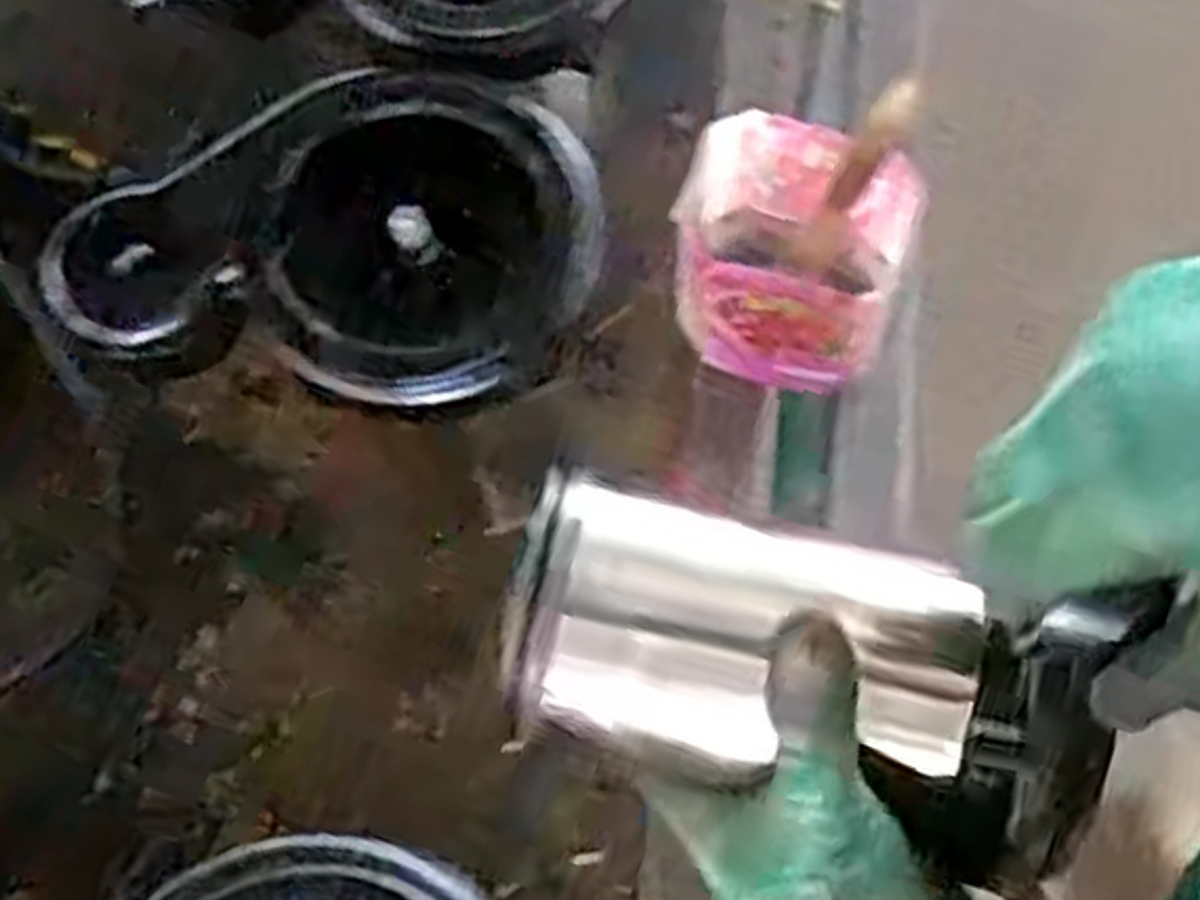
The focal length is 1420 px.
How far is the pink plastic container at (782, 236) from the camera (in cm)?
59.0
